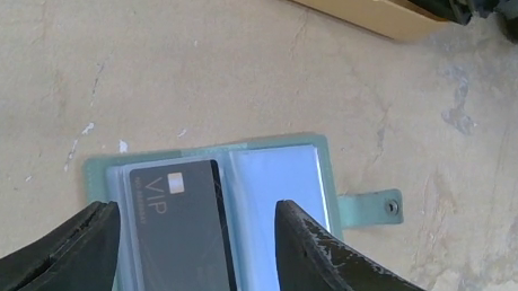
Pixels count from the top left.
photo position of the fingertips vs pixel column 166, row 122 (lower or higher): lower
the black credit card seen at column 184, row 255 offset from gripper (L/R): 0.5 inches left
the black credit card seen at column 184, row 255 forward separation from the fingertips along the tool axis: 1.8 inches
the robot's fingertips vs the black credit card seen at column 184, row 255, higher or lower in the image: higher
